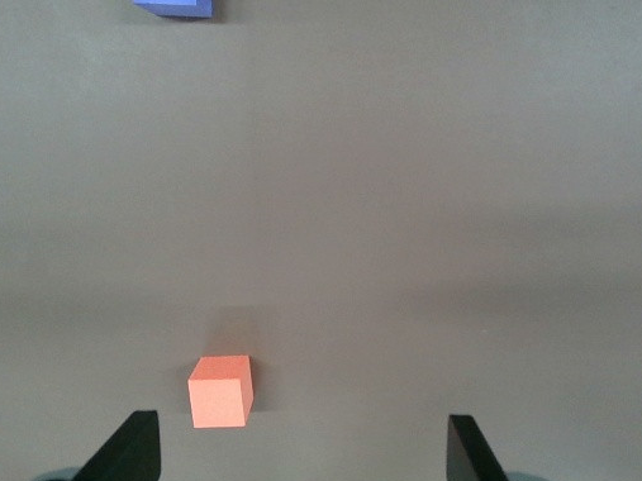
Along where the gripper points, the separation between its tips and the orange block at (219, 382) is 0.38 m.
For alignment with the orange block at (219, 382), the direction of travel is left.
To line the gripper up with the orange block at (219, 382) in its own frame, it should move 0.12 m left and 0.14 m down.
